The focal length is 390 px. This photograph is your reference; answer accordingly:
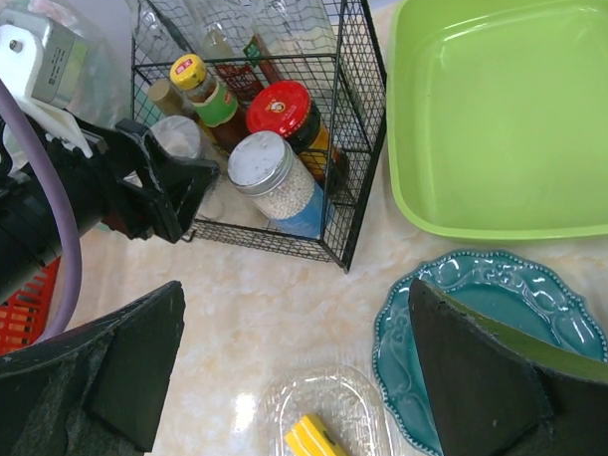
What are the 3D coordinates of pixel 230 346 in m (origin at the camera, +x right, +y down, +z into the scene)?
(-0.091, 0.147, 0.478)

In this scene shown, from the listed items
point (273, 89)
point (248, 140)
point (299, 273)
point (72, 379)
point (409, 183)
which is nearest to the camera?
point (72, 379)

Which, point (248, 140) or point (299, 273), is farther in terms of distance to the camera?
point (299, 273)

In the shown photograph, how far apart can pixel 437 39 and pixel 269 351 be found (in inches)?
18.51

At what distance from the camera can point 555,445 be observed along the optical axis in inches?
2.49

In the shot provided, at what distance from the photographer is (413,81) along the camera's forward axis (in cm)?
51.1

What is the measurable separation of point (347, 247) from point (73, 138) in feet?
0.918

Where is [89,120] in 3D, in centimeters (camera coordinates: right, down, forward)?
(-23.5, -11.7, 42.7)

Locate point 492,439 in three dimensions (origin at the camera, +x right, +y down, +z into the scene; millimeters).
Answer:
(41, 46, 83)

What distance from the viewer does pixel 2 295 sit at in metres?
0.227

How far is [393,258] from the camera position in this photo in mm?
447

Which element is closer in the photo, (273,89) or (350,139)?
(273,89)

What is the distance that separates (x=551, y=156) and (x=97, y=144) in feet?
1.441

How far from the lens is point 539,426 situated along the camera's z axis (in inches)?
2.61

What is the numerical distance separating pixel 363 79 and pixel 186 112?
0.199 metres

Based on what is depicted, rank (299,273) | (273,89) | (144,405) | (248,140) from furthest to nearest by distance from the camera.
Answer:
(299,273), (273,89), (248,140), (144,405)

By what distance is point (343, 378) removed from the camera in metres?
0.414

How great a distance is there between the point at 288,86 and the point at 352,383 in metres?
0.309

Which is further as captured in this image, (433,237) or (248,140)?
(433,237)

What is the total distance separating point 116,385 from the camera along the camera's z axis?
92 mm

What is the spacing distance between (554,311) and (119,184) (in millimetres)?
380

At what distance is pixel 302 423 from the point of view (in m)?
0.382

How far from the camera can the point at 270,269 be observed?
50.0 cm
